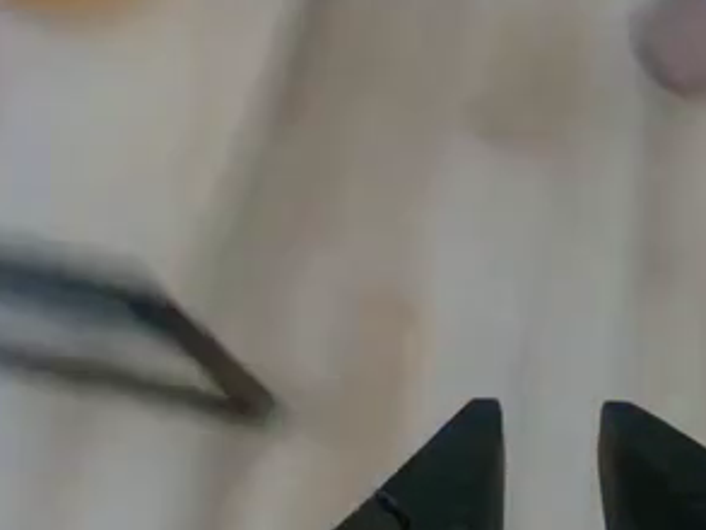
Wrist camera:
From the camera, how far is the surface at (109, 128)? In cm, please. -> 25.3
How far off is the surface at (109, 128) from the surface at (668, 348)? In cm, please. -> 25.8
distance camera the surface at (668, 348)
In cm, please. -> 35.5
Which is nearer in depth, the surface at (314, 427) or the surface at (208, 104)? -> surface at (208, 104)
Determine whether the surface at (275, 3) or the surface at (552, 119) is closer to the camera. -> surface at (275, 3)
